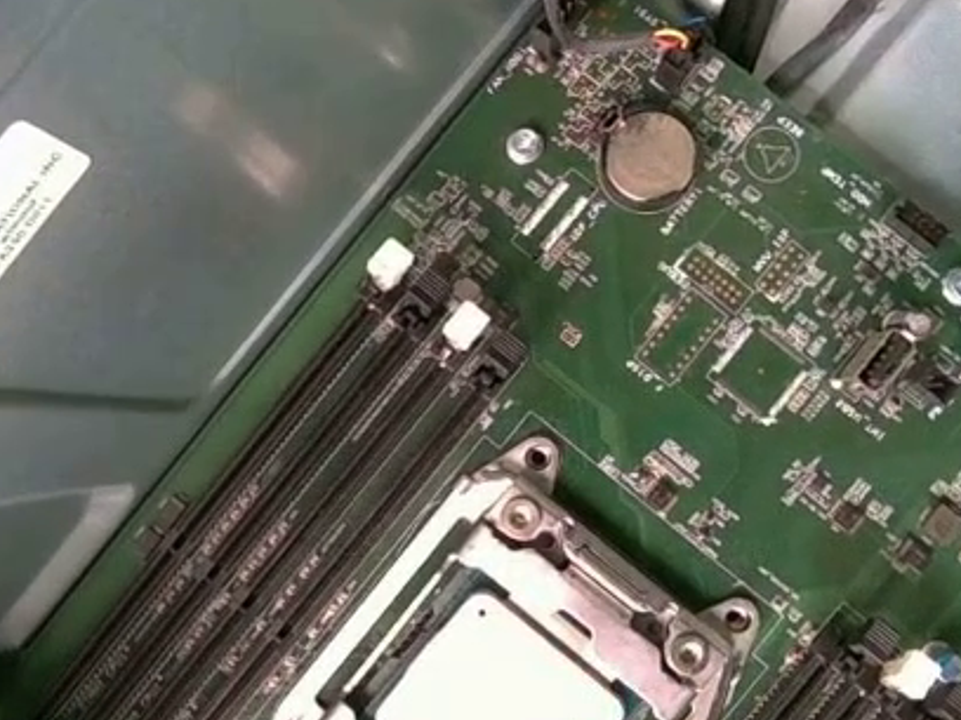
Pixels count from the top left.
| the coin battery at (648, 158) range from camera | 20.1 cm |
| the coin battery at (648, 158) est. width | 2.1 cm |
